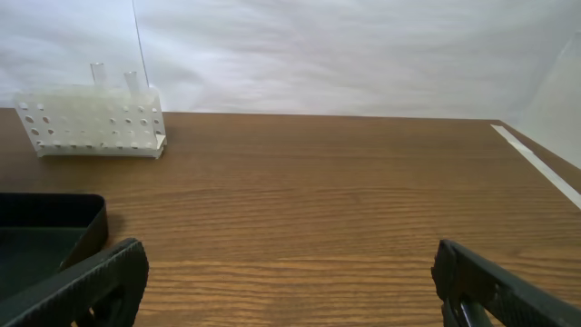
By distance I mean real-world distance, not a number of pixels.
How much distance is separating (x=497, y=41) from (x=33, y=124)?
80.8 cm

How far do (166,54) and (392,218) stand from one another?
1.575ft

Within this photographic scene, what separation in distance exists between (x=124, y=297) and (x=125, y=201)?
32.5cm

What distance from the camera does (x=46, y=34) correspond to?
50.9cm

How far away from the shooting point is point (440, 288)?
3.54 inches

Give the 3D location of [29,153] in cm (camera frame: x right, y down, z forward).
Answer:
(-39.7, -2.1, 44.6)

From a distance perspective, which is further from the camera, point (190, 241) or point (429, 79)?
point (429, 79)

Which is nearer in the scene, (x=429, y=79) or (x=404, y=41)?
(x=404, y=41)

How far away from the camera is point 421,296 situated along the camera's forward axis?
0.923 feet

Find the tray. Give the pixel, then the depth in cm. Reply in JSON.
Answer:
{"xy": [45, 231], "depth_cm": 31.5}

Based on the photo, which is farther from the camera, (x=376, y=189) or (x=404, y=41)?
(x=404, y=41)

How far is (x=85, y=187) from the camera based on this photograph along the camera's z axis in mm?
386

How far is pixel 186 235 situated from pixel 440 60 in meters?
0.57

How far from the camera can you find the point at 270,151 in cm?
49.5

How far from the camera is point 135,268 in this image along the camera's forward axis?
0.09 meters

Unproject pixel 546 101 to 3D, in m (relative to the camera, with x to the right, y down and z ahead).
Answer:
(0.555, -0.142, 0.638)

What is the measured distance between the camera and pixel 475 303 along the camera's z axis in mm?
75

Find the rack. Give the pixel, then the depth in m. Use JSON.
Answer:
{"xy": [92, 123], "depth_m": 0.417}

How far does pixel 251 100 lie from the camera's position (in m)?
0.61
